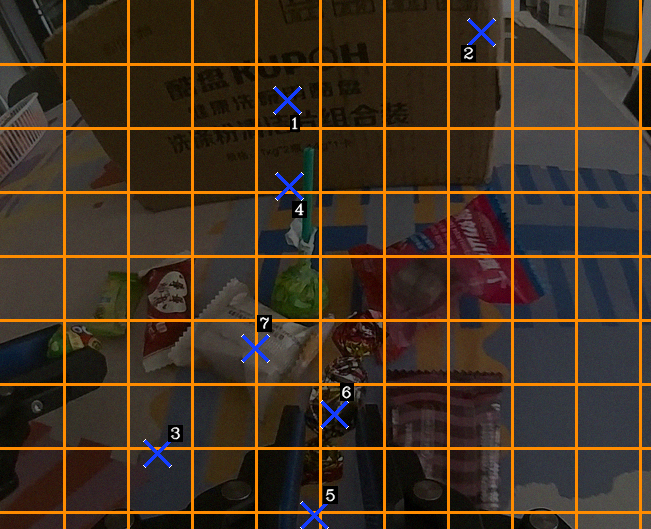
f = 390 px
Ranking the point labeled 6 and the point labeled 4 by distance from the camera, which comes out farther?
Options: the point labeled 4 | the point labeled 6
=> the point labeled 4
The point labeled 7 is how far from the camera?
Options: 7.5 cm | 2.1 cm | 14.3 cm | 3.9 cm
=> 14.3 cm
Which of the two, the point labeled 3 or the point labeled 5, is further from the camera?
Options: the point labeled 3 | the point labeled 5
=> the point labeled 3
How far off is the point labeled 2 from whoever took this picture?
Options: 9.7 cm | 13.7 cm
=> 13.7 cm
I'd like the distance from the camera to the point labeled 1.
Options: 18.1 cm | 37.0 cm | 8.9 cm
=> 18.1 cm
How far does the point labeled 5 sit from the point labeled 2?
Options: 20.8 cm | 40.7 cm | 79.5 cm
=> 20.8 cm
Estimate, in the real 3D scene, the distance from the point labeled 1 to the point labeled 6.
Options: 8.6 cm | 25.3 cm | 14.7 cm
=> 14.7 cm
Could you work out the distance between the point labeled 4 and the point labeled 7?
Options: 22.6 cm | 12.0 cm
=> 12.0 cm
